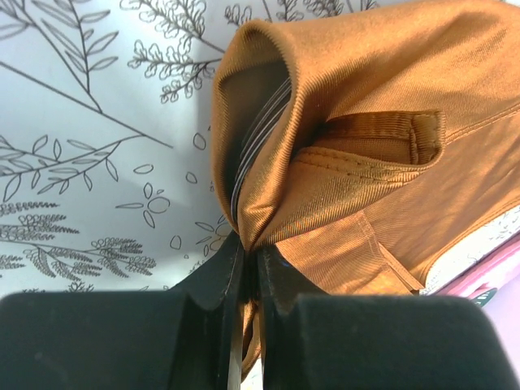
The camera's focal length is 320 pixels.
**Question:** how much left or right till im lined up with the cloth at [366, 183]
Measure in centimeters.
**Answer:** 3.9 centimeters to the right

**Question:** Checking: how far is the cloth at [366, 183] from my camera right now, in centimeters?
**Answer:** approximately 10.6 centimeters

